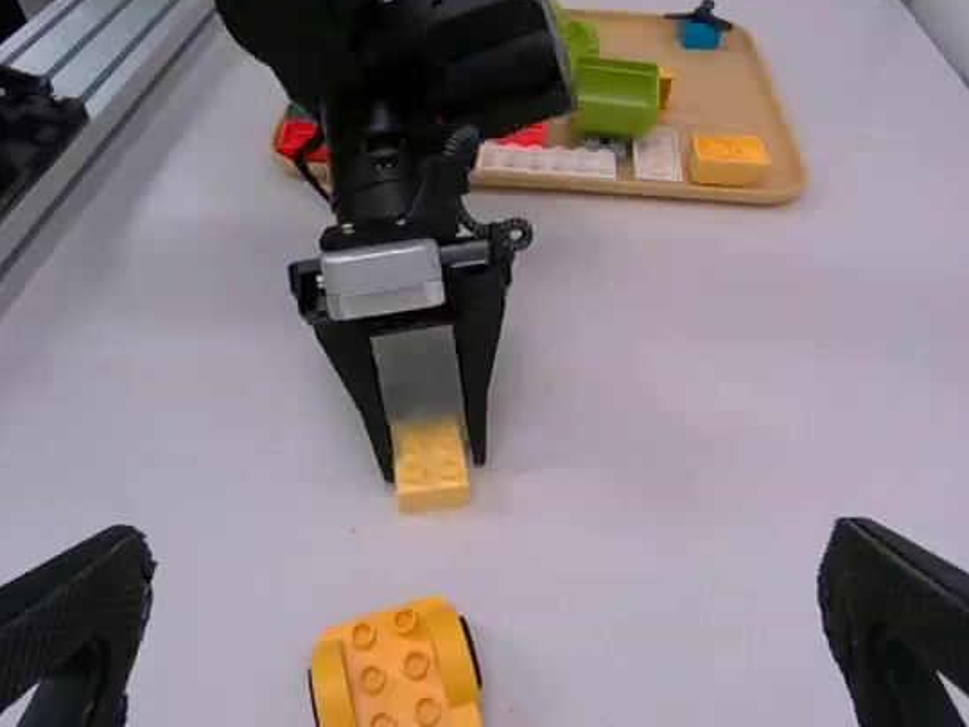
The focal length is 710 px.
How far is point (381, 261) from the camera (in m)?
0.258
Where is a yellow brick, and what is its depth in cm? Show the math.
Position in the image: (729, 160)
Edges: (688, 160), (768, 160)
Apparent size = 768 - 688 = 80 px
Actual size: about 5.3 cm
Distance from the camera = focal length * actual size / apparent size = 710 * 5.3 / 80 = 47.0 cm
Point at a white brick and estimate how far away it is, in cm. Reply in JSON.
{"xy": [548, 164], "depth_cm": 48.5}
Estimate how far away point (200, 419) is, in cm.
35.3
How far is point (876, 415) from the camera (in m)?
0.363
